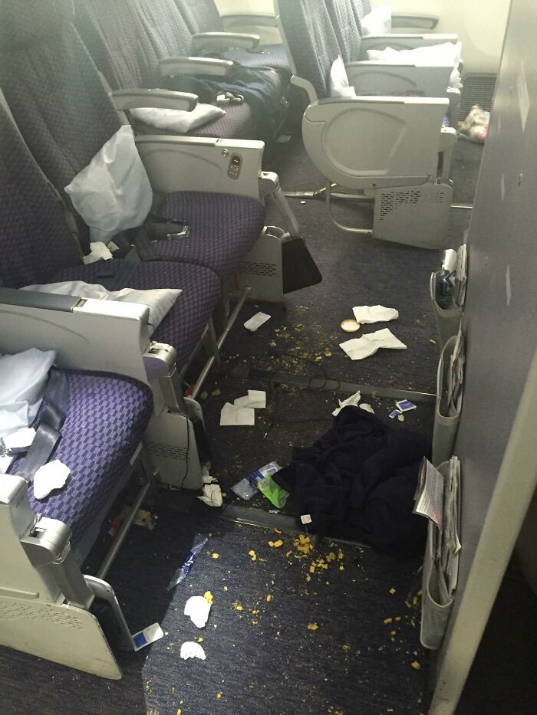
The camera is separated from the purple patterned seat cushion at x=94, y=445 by 1.7 metres.
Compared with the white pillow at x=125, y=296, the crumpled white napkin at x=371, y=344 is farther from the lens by 0.5 metres.
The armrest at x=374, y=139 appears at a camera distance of 2.8 metres.
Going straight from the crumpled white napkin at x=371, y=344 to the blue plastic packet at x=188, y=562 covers 0.9 metres.
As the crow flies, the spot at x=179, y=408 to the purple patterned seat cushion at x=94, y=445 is 0.3 metres.
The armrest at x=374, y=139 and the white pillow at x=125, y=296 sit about 1.2 metres from each other.
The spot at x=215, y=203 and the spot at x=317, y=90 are 0.6 metres apart.
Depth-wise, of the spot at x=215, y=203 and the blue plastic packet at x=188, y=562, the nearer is the blue plastic packet at x=188, y=562.
